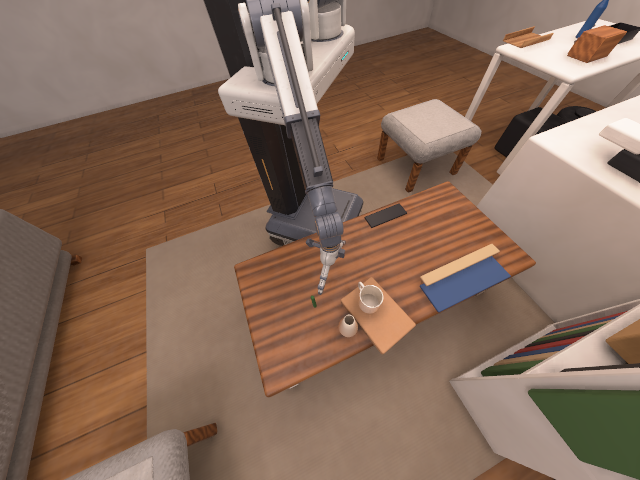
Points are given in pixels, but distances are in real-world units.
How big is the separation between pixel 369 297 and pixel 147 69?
3800 mm

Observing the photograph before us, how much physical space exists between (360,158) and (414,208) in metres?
1.08

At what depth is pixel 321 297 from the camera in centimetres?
102.1

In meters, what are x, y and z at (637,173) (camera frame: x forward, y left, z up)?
(0.872, -1.206, 0.253)

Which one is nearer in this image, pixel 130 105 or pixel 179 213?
pixel 179 213

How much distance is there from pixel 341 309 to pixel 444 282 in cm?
46.6

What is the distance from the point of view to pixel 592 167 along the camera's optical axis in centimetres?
93.8

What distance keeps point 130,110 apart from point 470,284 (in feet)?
13.38

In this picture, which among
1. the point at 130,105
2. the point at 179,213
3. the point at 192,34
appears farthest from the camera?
the point at 130,105

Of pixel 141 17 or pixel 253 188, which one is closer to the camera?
pixel 253 188

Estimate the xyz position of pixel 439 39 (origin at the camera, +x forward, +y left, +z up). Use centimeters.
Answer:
(346.0, -180.1, 302.2)

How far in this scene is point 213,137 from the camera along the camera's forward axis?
2.49 metres

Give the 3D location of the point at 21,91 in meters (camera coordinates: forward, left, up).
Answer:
(2.566, 3.337, 1.660)

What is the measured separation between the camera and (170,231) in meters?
1.83

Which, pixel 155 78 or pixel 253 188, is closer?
pixel 253 188

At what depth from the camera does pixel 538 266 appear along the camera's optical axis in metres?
1.25

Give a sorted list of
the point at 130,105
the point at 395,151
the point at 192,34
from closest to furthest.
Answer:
the point at 395,151 < the point at 192,34 < the point at 130,105

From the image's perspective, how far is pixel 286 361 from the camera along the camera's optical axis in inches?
35.23

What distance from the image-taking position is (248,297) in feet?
3.43

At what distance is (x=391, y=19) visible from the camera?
3.46m

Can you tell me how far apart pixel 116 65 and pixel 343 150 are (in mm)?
2918

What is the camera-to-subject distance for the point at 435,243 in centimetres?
112.7

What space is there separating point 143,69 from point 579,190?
13.770 feet
